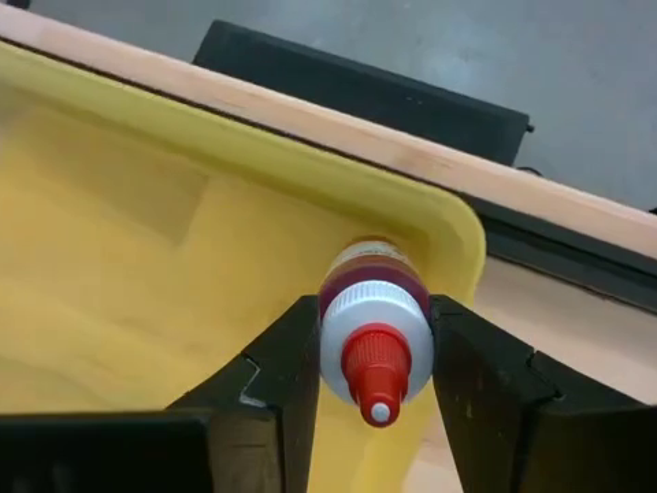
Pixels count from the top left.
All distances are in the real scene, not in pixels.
Now find how far the spot at pixel (509, 408) is from the spot at pixel (490, 275). A rough figure will do.
Answer:
About 143 millimeters, straight-line.
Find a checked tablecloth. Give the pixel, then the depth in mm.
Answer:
The camera can't see the checked tablecloth from here.
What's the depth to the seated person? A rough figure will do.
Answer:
I don't see the seated person anywhere in the frame.
Locate a red-capped food coloring bottle with one point.
Answer:
(374, 333)
